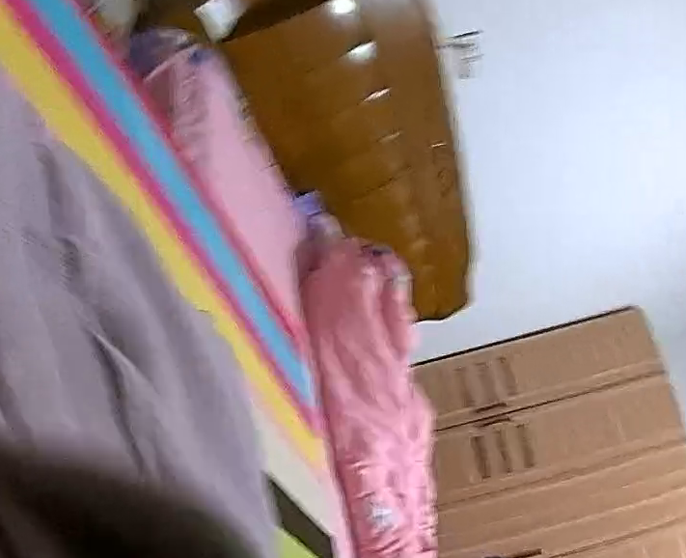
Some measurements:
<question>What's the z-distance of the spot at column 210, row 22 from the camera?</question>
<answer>1.39 metres.</answer>
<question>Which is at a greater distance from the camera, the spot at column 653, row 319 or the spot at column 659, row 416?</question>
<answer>The spot at column 653, row 319.</answer>
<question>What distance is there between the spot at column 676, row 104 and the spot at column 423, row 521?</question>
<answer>1.84 metres.</answer>
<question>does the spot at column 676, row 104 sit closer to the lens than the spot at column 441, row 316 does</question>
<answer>Yes.</answer>
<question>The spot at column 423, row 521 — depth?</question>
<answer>1.45 metres.</answer>
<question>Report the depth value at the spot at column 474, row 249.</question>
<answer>2.52 metres.</answer>
